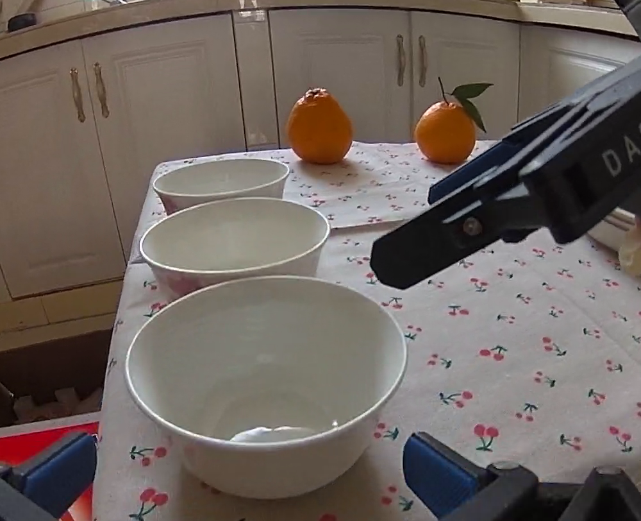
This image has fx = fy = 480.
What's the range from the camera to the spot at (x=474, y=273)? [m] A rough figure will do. 0.35 meters
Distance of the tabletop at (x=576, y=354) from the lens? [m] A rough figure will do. 0.26 meters
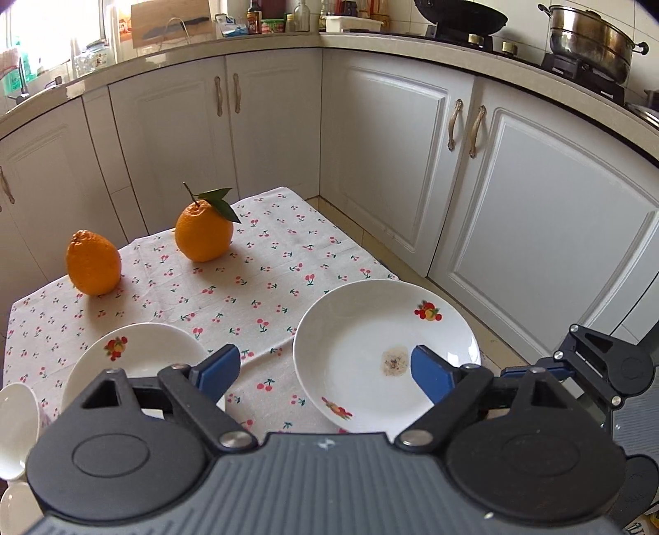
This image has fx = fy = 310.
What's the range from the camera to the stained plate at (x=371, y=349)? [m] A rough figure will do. 0.31 meters
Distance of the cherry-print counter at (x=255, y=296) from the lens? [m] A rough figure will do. 0.37 meters
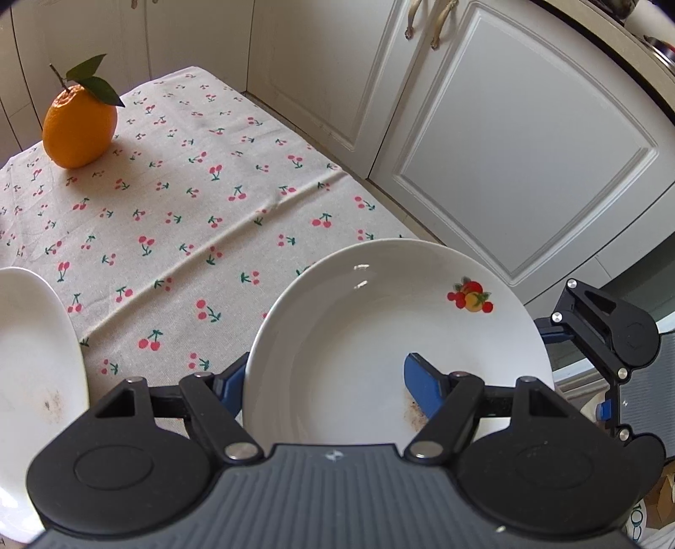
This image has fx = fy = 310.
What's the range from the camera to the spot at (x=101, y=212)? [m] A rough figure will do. 0.21 meters
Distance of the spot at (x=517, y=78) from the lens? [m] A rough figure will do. 0.44 meters
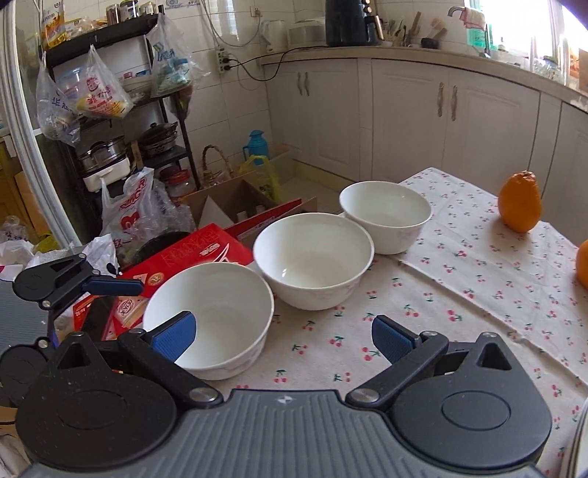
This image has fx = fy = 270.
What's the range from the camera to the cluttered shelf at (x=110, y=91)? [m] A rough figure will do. 0.80 meters
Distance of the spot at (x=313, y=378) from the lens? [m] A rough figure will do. 0.21 meters
